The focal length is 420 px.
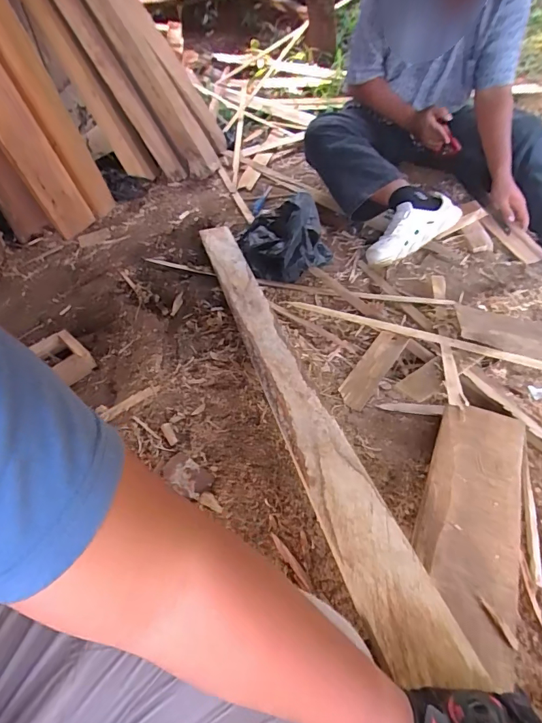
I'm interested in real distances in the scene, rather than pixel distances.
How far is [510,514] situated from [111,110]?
1766 millimetres

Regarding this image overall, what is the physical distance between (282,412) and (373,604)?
307 mm

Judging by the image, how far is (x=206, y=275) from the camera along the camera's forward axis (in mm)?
1090

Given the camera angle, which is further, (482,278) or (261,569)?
(482,278)

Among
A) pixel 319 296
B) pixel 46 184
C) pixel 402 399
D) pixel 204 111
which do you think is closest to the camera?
pixel 402 399

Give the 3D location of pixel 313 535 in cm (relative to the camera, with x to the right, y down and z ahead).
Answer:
(6.2, 25.1, 60.4)

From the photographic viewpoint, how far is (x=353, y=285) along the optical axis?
1046mm

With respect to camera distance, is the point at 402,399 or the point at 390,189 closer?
the point at 402,399

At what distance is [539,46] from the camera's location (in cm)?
162.3

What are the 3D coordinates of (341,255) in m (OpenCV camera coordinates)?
(0.193, -0.288, 1.142)

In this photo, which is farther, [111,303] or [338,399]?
[111,303]

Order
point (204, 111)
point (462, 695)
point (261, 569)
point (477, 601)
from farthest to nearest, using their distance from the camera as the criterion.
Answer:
point (204, 111), point (477, 601), point (462, 695), point (261, 569)

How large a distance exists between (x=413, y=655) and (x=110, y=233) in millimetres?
1317

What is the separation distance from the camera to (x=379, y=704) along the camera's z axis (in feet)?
0.979

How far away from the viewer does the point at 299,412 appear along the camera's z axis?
2.247 ft

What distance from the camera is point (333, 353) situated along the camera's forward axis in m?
0.860

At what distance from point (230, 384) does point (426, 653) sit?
1.744ft

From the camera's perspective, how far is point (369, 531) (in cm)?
52.0

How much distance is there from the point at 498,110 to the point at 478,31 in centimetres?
20.1

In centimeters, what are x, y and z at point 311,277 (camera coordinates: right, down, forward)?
(10.1, -20.7, 103.1)

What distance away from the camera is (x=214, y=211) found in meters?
1.367

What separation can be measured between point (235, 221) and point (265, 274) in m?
0.325

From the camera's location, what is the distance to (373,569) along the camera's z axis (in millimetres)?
483
